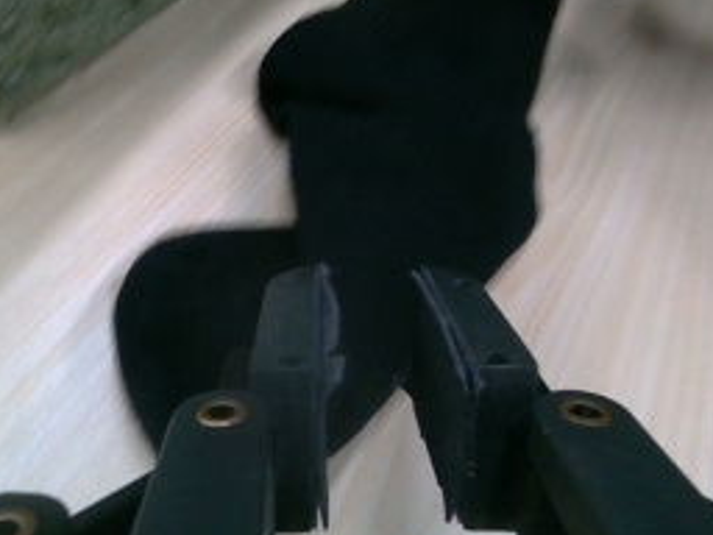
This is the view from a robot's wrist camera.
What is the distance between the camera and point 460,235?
approximately 17.0 cm
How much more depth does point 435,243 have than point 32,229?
approximately 3.2 cm
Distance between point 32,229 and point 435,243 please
approximately 10.1 cm
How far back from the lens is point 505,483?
approximately 7.1 cm
